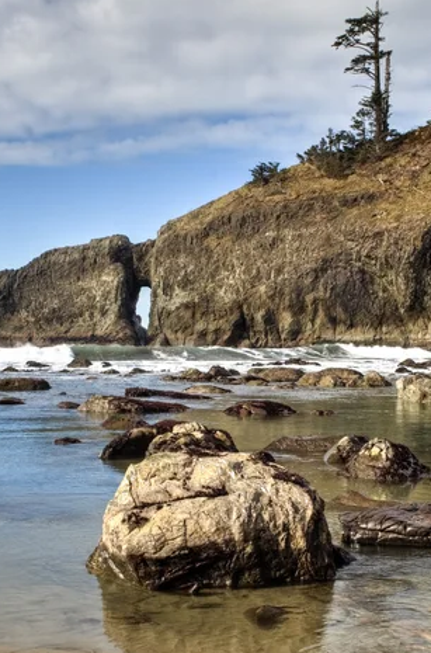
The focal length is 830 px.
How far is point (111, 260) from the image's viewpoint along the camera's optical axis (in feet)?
230

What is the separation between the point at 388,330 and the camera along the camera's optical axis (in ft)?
174

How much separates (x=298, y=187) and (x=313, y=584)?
2274 inches

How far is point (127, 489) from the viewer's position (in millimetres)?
5670

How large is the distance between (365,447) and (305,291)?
4641cm

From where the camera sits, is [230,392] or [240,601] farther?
[230,392]

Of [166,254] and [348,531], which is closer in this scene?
[348,531]

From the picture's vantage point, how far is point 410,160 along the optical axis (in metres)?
58.8

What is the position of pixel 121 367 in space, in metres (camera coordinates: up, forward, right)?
(-1.85, 37.74, -4.28)

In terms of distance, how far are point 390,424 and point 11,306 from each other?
209ft

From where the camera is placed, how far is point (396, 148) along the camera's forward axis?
200ft

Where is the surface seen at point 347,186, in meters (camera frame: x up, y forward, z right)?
(9.86, 58.88, 9.27)

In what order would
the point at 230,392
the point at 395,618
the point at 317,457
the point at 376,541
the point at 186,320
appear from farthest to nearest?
the point at 186,320 > the point at 230,392 > the point at 317,457 > the point at 376,541 > the point at 395,618

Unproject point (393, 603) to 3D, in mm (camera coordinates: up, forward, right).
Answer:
(-1612, 4821, 1039)

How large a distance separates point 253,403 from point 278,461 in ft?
20.8

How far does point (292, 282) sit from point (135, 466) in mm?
50708

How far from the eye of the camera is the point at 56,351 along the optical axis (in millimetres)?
50196

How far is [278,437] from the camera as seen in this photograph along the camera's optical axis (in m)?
12.8

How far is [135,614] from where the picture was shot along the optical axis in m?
4.65

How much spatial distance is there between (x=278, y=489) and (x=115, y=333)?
204 ft

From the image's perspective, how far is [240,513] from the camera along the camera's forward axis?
528 cm

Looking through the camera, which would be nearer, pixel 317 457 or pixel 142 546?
pixel 142 546

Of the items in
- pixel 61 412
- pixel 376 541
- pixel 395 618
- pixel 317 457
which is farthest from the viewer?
pixel 61 412
